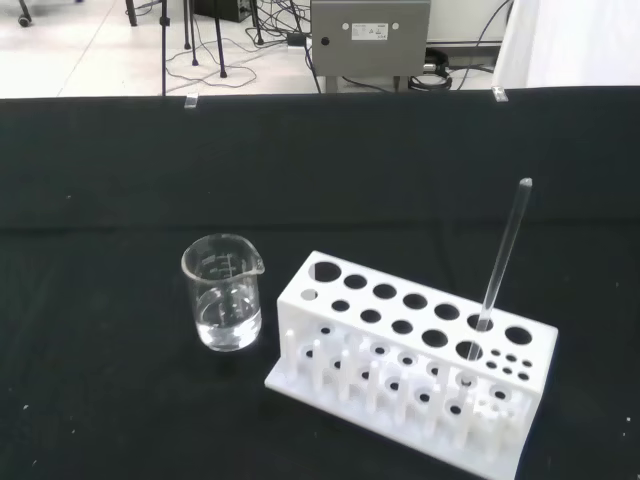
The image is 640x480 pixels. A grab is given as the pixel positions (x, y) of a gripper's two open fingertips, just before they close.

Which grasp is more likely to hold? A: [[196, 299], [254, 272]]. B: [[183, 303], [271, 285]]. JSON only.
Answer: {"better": "B", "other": "too_narrow"}

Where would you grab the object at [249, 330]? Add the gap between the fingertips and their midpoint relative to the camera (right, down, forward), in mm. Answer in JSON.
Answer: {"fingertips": [[176, 286], [271, 270]], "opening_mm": 90, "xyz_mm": [-94, 36, 583]}

